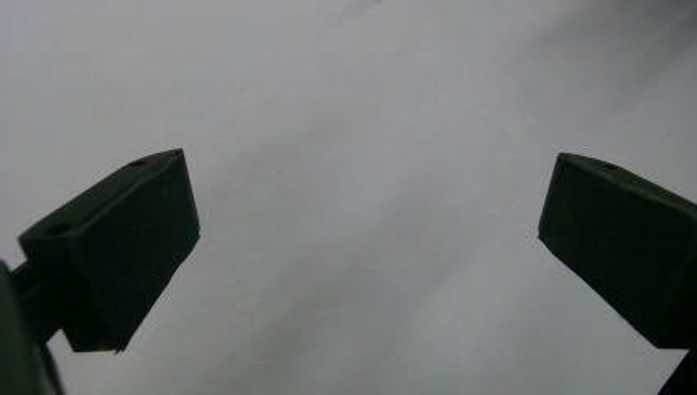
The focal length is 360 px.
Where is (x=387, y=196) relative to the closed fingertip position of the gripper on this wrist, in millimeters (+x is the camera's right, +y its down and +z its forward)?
(15, 4, 73)

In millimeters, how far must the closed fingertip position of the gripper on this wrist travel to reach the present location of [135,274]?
63

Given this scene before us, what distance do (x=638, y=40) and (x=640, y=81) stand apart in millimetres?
39

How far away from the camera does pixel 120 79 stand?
0.216 metres

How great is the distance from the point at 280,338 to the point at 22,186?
0.155m

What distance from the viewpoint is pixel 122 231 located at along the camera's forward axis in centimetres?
6.7

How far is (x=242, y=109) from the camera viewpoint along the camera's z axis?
0.206 meters

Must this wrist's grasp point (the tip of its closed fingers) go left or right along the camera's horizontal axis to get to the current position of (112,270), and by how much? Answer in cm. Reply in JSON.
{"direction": "left", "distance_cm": 4.8}

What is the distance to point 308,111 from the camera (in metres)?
0.207

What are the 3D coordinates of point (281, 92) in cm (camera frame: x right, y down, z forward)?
(-4.0, -6.2, 21.3)

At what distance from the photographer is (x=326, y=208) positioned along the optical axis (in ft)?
0.583

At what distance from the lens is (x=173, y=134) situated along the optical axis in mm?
198

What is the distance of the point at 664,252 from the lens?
0.061m

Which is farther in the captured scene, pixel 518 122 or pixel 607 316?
pixel 518 122

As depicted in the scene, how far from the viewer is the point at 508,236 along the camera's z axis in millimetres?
172

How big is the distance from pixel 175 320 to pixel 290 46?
17.4 centimetres

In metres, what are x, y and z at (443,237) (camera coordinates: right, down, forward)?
(0.045, 0.019, 0.171)

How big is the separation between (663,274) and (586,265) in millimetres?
17

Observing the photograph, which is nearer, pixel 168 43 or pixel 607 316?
pixel 607 316

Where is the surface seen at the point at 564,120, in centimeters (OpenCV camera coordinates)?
(12.5, -4.5, 20.6)

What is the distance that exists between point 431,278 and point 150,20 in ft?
0.810

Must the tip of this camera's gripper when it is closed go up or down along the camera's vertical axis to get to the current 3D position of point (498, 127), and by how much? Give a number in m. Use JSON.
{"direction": "up", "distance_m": 0.035}

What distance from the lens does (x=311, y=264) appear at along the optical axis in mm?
164

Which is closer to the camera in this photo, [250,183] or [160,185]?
[160,185]

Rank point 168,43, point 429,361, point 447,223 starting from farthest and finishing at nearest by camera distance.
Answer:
point 168,43 > point 447,223 > point 429,361

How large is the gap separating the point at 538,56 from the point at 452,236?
0.144 meters

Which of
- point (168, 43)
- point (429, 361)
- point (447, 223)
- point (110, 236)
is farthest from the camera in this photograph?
point (168, 43)
